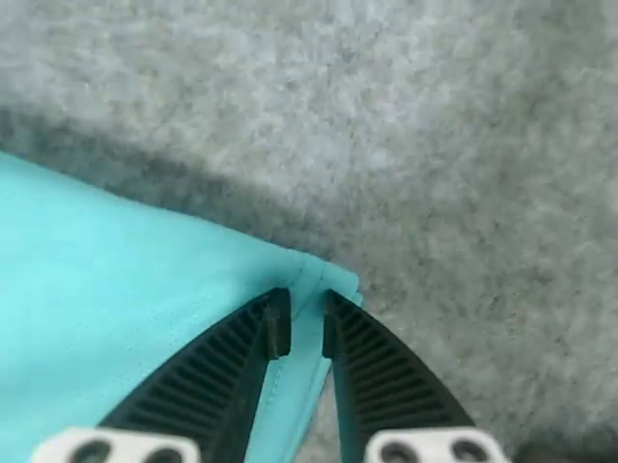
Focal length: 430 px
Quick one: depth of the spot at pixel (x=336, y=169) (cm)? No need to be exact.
That's 13 centimetres.
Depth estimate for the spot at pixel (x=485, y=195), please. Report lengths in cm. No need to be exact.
Looks like 13 centimetres.
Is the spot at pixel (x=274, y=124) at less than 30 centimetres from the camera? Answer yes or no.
Yes
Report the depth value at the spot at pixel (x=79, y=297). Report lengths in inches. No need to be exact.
5 inches.
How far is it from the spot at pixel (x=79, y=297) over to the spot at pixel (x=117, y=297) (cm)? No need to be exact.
The distance is about 1 centimetre.
